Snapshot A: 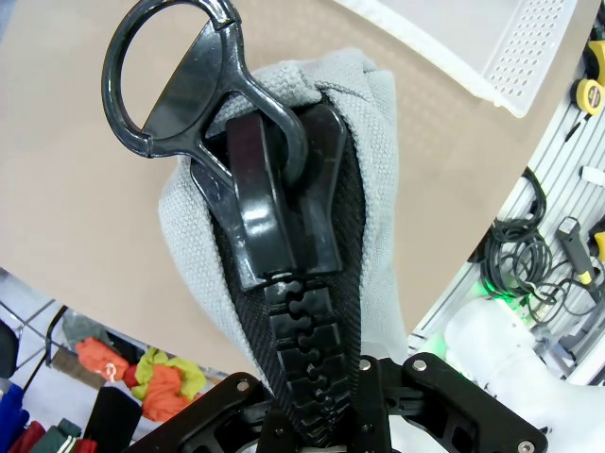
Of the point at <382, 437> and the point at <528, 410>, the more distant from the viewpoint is the point at <528, 410>.
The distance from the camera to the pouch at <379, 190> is 0.077 meters.
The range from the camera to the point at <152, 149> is 0.073 meters.
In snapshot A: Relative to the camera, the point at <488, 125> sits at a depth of 0.314 meters.
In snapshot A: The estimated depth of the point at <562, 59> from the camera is 0.283 meters.
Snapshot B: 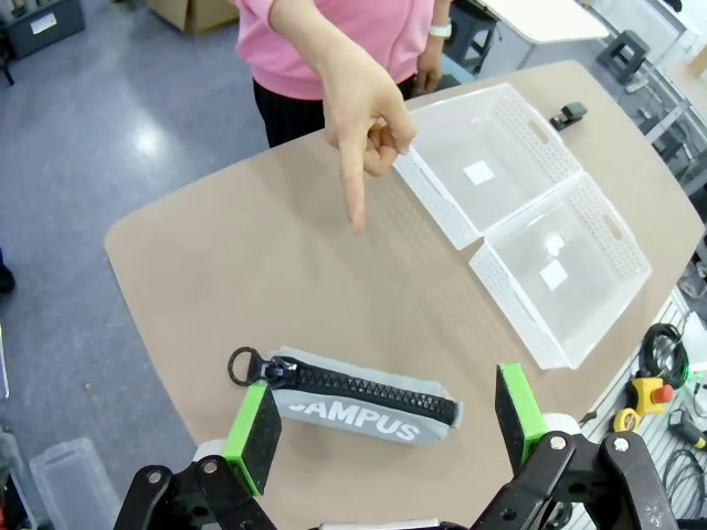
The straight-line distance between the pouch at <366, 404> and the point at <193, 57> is 2.084 meters.
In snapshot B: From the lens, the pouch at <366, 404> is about 0.379 meters away.
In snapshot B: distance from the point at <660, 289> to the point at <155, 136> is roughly 1.895 meters
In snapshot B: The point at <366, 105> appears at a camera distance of 0.355 meters.
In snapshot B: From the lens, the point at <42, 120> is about 1.498 meters away.
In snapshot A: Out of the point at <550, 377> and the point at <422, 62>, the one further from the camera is the point at <550, 377>.
